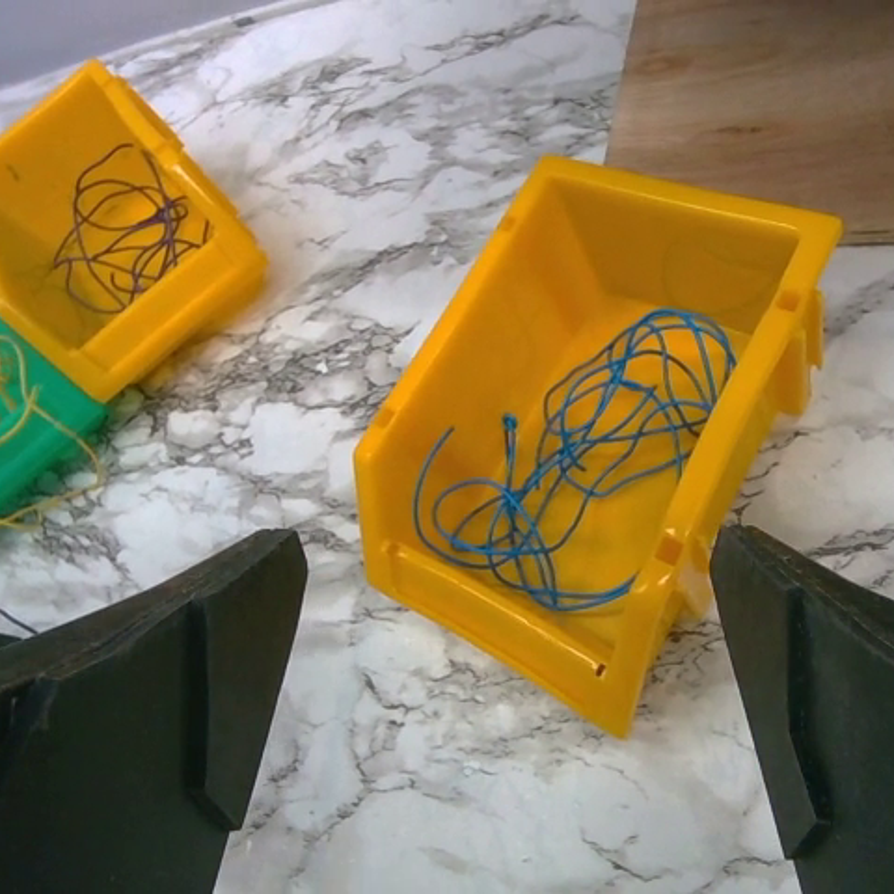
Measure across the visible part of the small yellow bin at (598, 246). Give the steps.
Actual size ≈ 18.2 cm
Opposite edges: (464, 635), (735, 198)
Size in pixels = √((735 - 464)² + (635 - 198)²) = 514 px
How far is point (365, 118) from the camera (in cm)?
45.8
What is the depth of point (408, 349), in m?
0.372
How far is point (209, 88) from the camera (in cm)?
53.0
